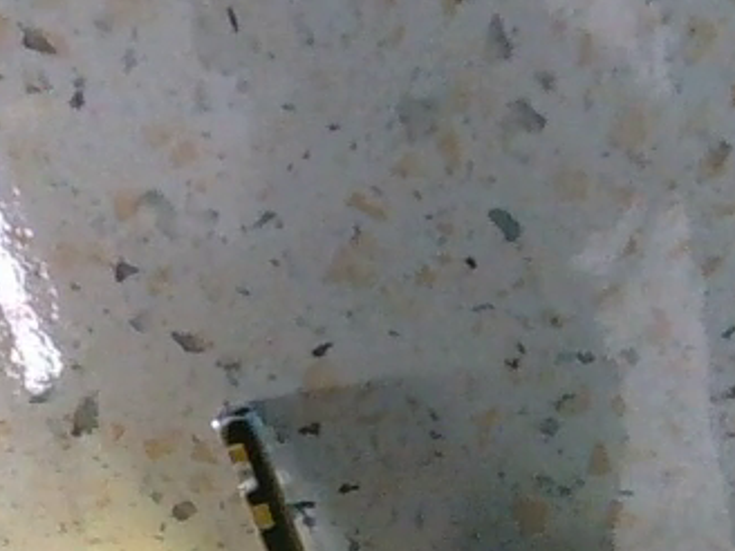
Prompt: Determine whether the cream counter at pixel [617, 135] is located at a distance greater than 20 centimeters from the camera.
Response: No.

Prompt: Camera-to-point [633, 498] range? A rough figure will do.
Response: Around 9 centimeters.

Prompt: Looking at this photo, what's the depth of point [626, 440]? A rough figure will do.
Response: Around 9 centimeters.

Prompt: How far is point [133, 278] from me, looking through this camera? A rough figure will do.
Response: Around 8 centimeters.

Prompt: What's the distance to point [431, 234] from the camera position? A rough figure will do.
Response: Around 8 centimeters.

